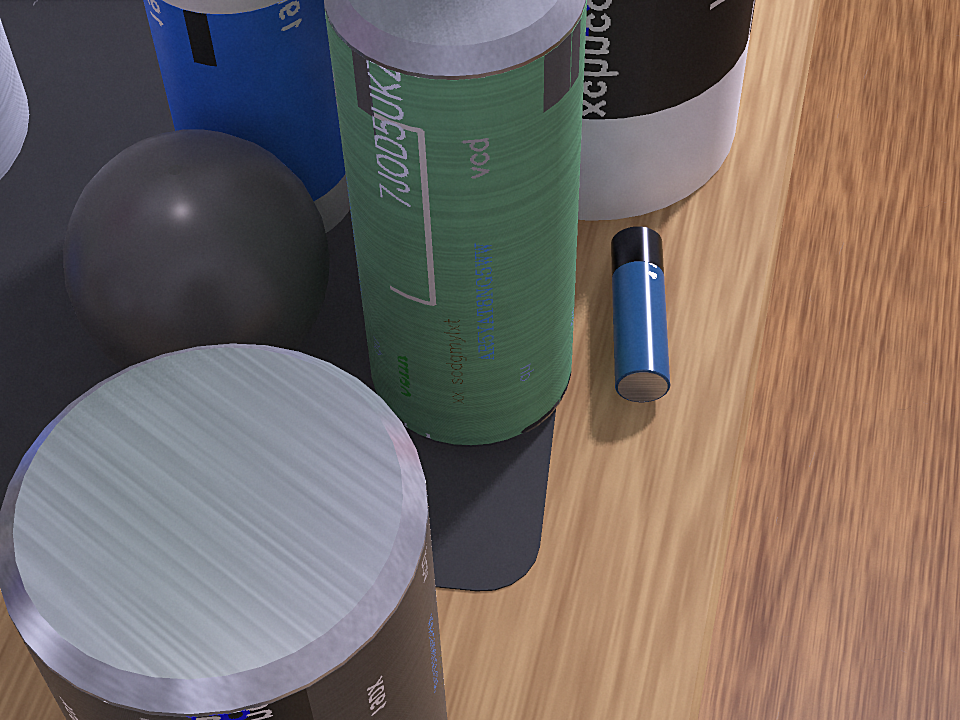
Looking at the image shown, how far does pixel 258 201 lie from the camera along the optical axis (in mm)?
375

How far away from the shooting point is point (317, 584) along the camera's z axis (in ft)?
0.84

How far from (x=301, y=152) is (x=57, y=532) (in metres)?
0.18

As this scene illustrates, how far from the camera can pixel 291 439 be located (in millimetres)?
273

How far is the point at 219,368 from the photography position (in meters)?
0.28

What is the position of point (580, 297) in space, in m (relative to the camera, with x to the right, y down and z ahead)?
(0.028, -0.017, 0.433)

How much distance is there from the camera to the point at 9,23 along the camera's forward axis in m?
0.51

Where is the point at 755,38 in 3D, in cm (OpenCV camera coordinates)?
(8.7, -10.2, 49.6)

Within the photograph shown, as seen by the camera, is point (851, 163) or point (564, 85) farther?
point (851, 163)

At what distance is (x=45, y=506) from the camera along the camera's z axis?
0.871 ft

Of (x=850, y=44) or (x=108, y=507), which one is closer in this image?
(x=108, y=507)

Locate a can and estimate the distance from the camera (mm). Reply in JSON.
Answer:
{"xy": [463, 203], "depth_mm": 326}

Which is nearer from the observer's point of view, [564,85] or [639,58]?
[564,85]

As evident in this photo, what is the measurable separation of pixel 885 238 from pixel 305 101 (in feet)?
3.79

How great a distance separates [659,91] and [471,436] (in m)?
0.10

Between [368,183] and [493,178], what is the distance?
29mm

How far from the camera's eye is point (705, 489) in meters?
0.39

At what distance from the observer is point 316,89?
40.8 centimetres
